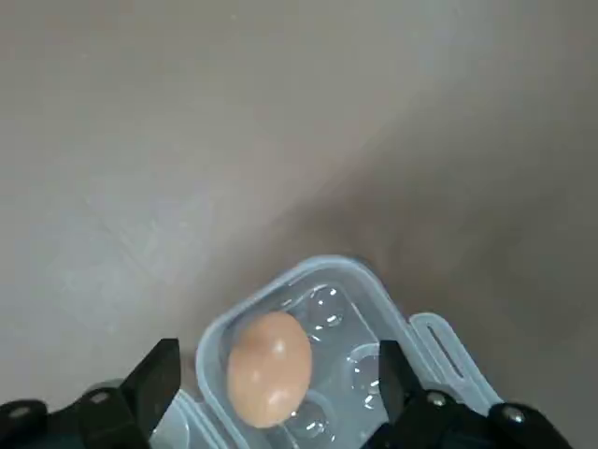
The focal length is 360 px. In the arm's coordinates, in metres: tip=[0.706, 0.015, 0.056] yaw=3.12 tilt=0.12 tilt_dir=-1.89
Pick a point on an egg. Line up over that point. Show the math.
Egg: at (268, 369)
Going straight down, the gripper lands at: (283, 331)
Error right in the image ≈ -0.007 m
Error up in the image ≈ -0.017 m
Image right, in the arm's axes = (cos(yaw), sin(yaw)) = (cos(3.12), sin(3.12)) = (-1.000, 0.022)
Image up, in the arm's axes = (-sin(yaw), cos(yaw)) = (-0.022, -1.000)
Move = error right * image right + error up * image up = -0.007 * (-1.000, 0.022) + (-0.017) * (-0.022, -1.000) = (0.007, 0.017) m
Target = tip + move = (0.706, 0.015) + (0.007, 0.017) = (0.713, 0.032) m
Length of the move = sqrt(0.007^2 + 0.017^2) = 0.018 m
Lined up to begin with (within 0.02 m)? 0.018 < 0.02, so yes
